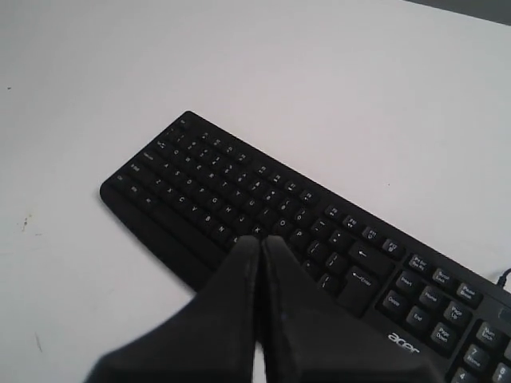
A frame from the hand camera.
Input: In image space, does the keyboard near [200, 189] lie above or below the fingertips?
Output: In the picture, the keyboard near [200, 189] is above the fingertips.
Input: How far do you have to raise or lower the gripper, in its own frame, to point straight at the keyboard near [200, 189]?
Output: It's 7.9 centimetres down in the gripper's frame.
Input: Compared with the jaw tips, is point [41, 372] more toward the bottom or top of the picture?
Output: Point [41, 372] is nearer the bottom of the picture than the jaw tips.
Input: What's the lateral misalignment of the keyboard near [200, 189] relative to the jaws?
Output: 5.4 centimetres left or so.
